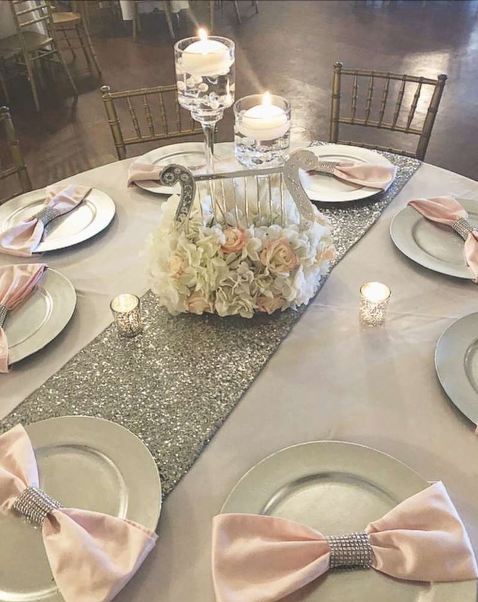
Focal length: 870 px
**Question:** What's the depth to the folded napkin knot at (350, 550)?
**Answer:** 1.04 m

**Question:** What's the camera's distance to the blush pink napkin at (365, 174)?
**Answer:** 1.60 m

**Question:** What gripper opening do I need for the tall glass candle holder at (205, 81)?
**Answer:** 0.09 m

